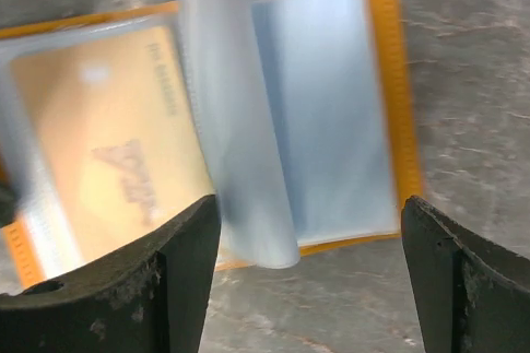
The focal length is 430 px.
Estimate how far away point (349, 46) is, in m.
0.163
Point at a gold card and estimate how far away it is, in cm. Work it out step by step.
Pixel: (105, 99)
Endpoints: (47, 162), (188, 108)
Apparent size = √((188 - 47)² + (162 - 108)²) = 151 px
Actual size ≈ 5.3 cm
Distance = focal length · actual size / apparent size = 430 · 5.3 / 151 = 15.1 cm
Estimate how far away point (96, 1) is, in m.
0.150
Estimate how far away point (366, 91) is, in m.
0.167
